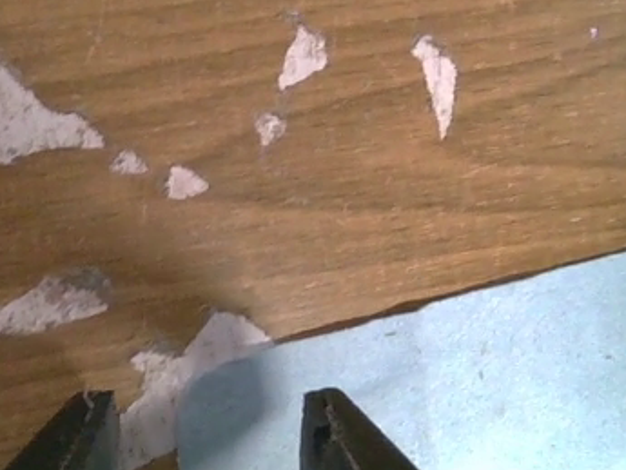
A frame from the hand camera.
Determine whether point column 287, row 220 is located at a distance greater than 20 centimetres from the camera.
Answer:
no
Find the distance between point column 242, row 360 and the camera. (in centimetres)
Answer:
~10.5 centimetres
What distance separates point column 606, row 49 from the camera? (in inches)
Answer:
~5.1 inches
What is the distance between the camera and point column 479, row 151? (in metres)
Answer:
~0.120 metres
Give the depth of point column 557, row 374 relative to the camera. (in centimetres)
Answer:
~13.4 centimetres
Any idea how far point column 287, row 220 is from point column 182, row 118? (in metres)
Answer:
~0.022 metres
